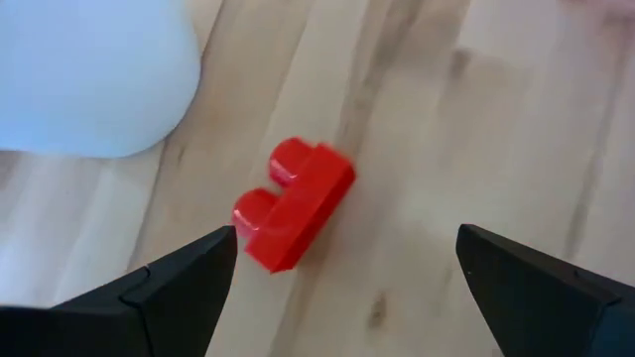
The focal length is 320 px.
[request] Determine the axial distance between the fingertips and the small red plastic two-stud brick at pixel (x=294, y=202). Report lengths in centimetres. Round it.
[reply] about 4 centimetres
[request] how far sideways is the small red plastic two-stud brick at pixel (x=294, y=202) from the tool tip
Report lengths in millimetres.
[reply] left 22 millimetres
